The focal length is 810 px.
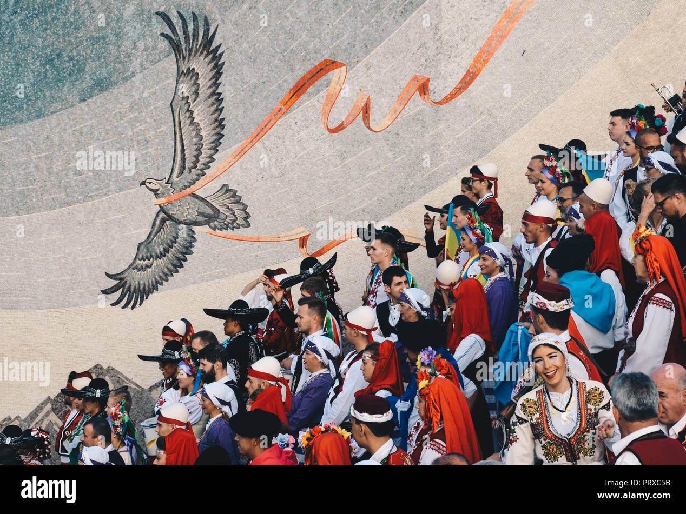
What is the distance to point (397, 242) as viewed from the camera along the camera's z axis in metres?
8.17

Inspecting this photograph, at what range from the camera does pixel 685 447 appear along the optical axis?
4365mm

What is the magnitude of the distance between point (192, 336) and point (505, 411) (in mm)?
4212

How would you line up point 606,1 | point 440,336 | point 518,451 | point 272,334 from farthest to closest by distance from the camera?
point 606,1 → point 272,334 → point 440,336 → point 518,451

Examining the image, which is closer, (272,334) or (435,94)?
(272,334)

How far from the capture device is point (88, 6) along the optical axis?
12.2 metres

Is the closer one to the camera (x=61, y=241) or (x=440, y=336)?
(x=440, y=336)

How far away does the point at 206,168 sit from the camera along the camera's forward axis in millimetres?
11968

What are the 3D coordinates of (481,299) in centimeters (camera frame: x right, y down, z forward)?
(114, 35, 668)

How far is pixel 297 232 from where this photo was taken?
1164 cm

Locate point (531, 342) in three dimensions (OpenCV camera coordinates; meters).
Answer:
(1.11, 0.51, 4.78)

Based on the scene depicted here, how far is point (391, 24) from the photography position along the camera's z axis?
11357 millimetres

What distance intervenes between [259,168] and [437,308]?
15.4 ft

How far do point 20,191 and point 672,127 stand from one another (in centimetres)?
939

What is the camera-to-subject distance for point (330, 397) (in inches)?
252

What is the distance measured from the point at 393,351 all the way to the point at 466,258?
211 cm

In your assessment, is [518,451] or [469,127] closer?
[518,451]

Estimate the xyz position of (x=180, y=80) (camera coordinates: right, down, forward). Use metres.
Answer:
(-2.39, -2.60, 11.93)

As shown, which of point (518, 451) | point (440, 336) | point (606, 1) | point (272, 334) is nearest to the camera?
point (518, 451)

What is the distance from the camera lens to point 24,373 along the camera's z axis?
38.3 ft

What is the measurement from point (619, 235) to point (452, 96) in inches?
180

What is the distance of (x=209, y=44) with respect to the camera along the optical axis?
11858 mm

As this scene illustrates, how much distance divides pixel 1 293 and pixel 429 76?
7.21 meters
